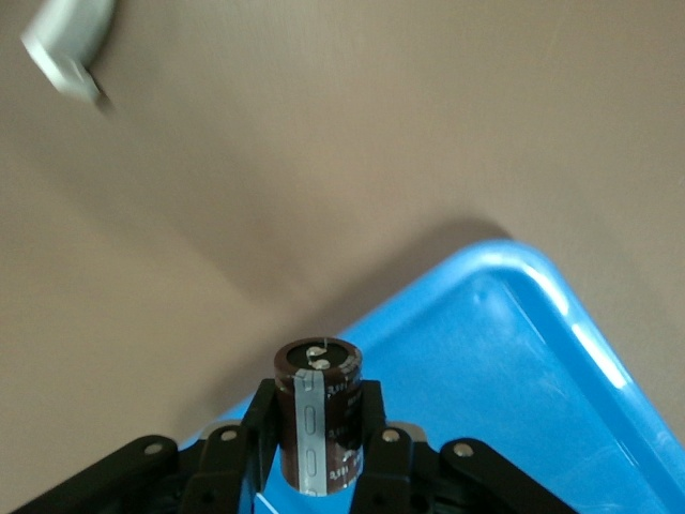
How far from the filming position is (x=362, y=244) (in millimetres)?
242

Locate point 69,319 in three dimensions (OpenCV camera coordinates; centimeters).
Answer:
(-18.0, 3.8, 26.7)

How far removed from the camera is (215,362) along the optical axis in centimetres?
26.7

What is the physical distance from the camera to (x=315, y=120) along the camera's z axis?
0.229 metres

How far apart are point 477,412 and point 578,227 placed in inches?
4.99

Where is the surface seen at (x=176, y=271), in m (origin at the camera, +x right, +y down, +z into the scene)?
(-0.104, 0.006, 0.254)

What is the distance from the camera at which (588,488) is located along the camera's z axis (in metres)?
0.266

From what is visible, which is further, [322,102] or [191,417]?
[191,417]

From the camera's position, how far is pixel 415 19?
0.701ft

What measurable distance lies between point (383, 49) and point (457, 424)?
0.225m

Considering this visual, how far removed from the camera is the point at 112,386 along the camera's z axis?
0.276 metres

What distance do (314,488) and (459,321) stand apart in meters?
0.138

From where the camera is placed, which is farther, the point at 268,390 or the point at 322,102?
the point at 322,102

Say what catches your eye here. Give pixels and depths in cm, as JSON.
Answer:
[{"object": "capacitor", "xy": [318, 416], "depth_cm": 13.5}]

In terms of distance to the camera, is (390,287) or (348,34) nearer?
(348,34)

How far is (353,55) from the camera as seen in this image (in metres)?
0.220

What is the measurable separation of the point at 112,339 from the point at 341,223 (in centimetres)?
16.9

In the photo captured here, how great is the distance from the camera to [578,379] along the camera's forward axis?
24.6 cm
